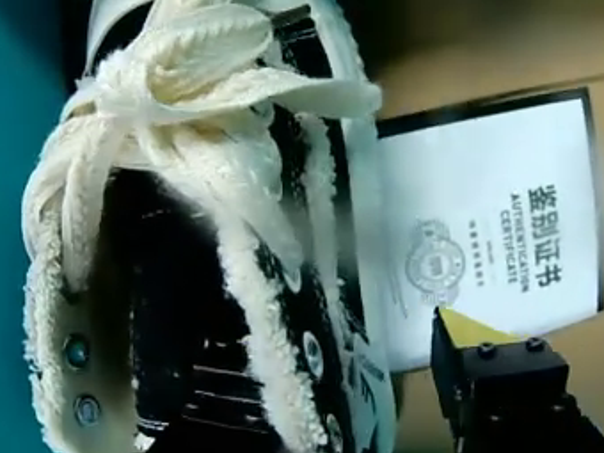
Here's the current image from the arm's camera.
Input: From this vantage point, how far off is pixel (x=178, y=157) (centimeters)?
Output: That's 7.1 cm.
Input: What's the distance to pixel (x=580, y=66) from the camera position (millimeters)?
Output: 112 mm, roughly.
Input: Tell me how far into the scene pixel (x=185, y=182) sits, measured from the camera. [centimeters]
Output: Roughly 7.1 cm.
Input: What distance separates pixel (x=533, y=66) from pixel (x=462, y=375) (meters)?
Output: I'd say 0.120 m.
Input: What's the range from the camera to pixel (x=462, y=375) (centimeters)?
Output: Roughly 8.0 cm.
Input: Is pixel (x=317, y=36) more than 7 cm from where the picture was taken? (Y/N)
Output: Y.
